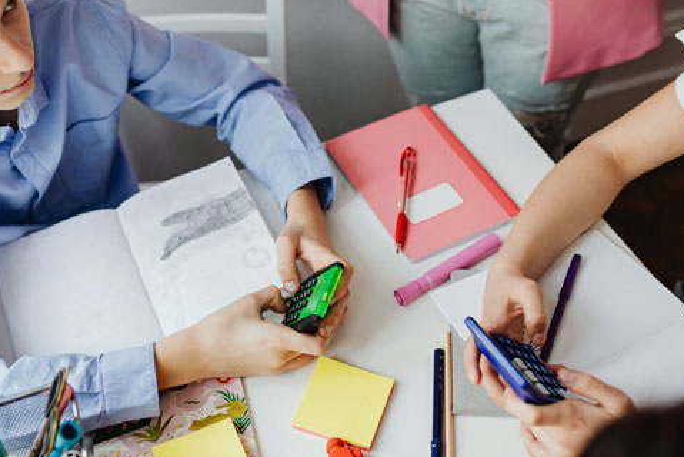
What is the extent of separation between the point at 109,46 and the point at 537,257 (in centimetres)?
61

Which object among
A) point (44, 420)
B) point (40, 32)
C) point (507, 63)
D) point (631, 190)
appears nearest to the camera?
point (44, 420)

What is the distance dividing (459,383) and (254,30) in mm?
754

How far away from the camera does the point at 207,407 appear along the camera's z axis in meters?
0.75

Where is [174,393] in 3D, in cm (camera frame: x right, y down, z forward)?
(-18, 17, 77)

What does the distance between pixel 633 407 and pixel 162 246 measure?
1.75 ft

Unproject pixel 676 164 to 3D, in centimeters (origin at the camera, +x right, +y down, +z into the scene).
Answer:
(87, -17, 194)

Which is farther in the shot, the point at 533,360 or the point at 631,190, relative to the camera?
the point at 631,190

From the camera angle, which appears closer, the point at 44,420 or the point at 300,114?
the point at 44,420

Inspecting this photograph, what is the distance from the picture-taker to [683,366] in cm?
72

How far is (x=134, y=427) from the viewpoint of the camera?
743 millimetres

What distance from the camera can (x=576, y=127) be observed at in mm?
1936

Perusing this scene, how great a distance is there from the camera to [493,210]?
2.90 ft

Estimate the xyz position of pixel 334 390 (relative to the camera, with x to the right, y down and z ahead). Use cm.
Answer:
(-1, 16, 75)

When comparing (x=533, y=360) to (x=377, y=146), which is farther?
(x=377, y=146)

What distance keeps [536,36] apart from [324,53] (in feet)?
2.16

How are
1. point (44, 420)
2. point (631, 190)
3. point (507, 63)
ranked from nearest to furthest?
point (44, 420)
point (507, 63)
point (631, 190)

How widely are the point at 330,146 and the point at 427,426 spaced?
0.41 m

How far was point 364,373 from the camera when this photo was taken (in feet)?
2.48

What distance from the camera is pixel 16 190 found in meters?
0.92

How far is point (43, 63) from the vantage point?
910 mm

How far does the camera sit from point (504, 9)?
3.54 ft

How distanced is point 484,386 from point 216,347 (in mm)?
266
